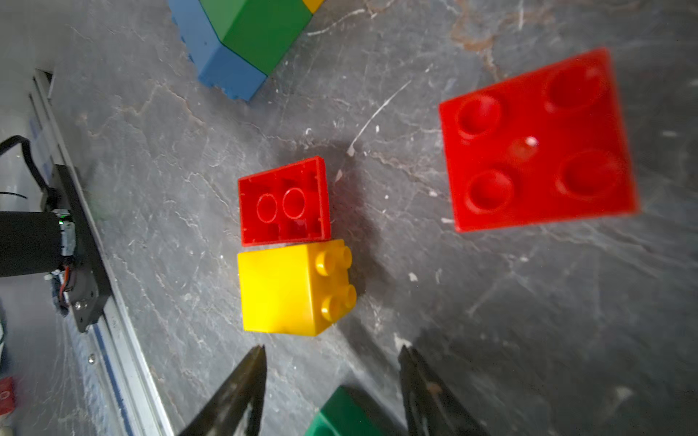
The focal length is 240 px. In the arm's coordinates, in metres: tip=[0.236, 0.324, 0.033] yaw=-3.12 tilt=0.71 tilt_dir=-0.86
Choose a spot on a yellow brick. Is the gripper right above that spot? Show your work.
Yellow brick: pixel (287, 290)
Spot straight below the gripper: (358, 338)
Error right in the picture ~ -0.016 m
Error up in the picture ~ 0.024 m
Picture right, in the arm's axes = (cos(yaw), sin(yaw)) = (cos(-3.12), sin(-3.12)) = (-1.000, -0.022)
Picture up, in the arm's axes = (-sin(yaw), cos(yaw)) = (0.022, -1.000)
Move = error right * picture right + error up * picture up = -0.016 * (-1.000, -0.022) + 0.024 * (0.022, -1.000) = (0.017, -0.024) m
New position = tip + move = (0.236, 0.324) + (0.017, -0.024) = (0.253, 0.300) m
Distance to move = sqrt(0.017**2 + (-0.024)**2) = 0.029 m
Lined up (within 0.02 m)? 0.029 >= 0.02, so no
